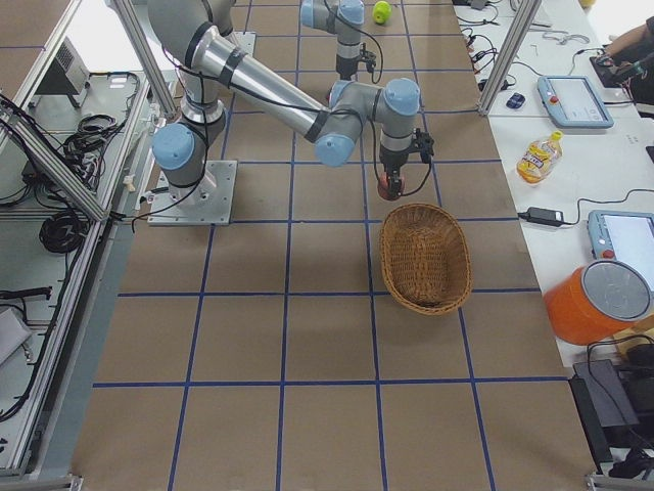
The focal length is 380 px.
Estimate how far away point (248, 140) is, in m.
1.345
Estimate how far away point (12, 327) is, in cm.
161.2
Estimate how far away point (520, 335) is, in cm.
99.8
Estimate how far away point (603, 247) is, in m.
1.171
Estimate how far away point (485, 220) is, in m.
1.172
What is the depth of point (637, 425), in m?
0.885
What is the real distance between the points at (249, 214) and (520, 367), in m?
0.872
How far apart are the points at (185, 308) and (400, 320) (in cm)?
59.0
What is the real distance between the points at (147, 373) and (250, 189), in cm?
61.5
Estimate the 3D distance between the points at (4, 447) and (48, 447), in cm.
17.7
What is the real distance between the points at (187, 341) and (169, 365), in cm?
7.2
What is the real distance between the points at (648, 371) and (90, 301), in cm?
220.5
